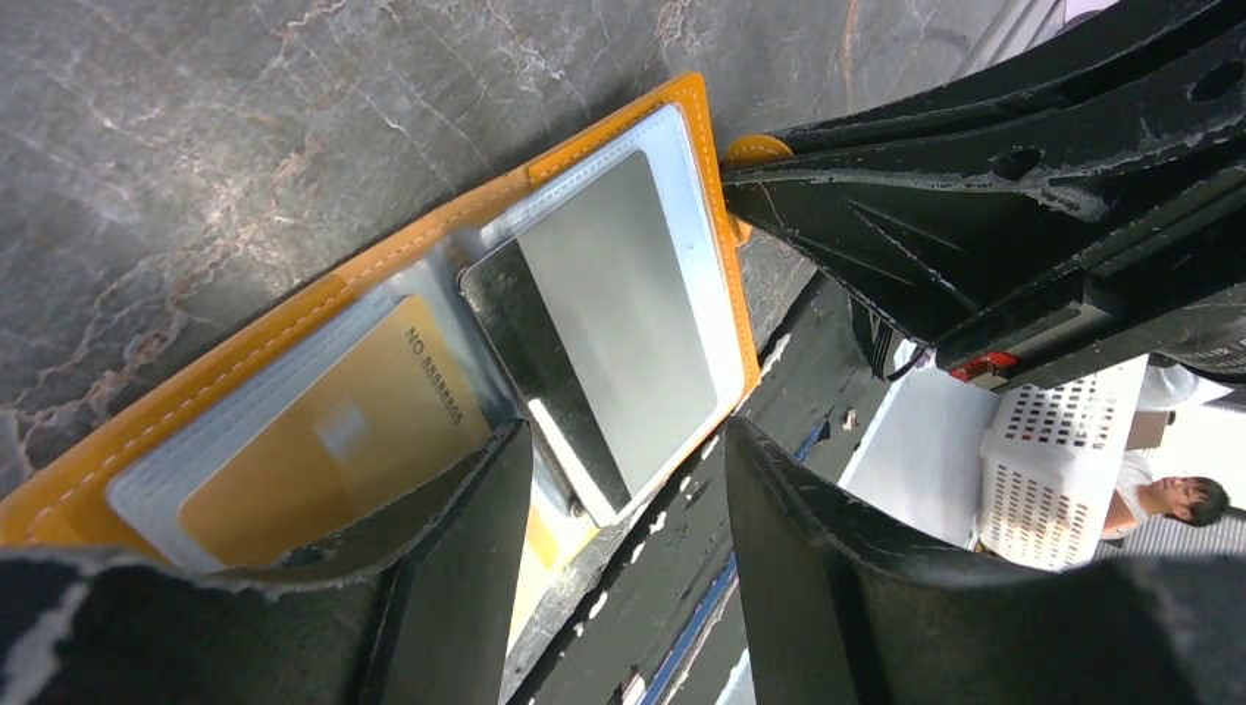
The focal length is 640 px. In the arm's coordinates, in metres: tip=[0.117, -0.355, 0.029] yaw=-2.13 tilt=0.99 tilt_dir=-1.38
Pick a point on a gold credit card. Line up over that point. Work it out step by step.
Gold credit card: pixel (382, 425)
Spot straight below the gripper: (588, 421)
Gap right in the picture ≈ -0.051 m
Gap up in the picture ≈ 0.013 m
Picture right, in the arm's axes = (cos(yaw), sin(yaw)) = (cos(-2.13), sin(-2.13)) = (-0.531, -0.848)
Picture up, in the arm's axes = (-sin(yaw), cos(yaw)) = (0.848, -0.531)
Move = gap right * picture right + gap up * picture up = -0.051 * (-0.531, -0.848) + 0.013 * (0.848, -0.531) = (0.038, 0.036) m
Goal = tip + move = (0.117, -0.355) + (0.038, 0.036) = (0.155, -0.319) m
Distance to move = sqrt(0.038^2 + 0.036^2) = 0.052 m
Lined up to begin with (within 0.02 m)? 0.052 >= 0.02, so no
